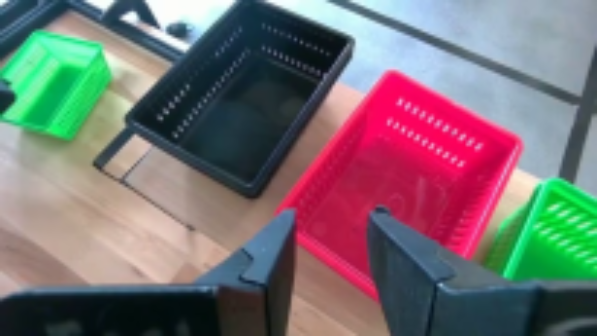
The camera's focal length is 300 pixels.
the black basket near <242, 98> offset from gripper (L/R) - Left 7 cm.
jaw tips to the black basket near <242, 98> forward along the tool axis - 21 cm.
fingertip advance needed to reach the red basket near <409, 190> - 16 cm.
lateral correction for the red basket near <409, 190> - Right.
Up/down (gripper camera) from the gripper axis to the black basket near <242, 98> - Up.
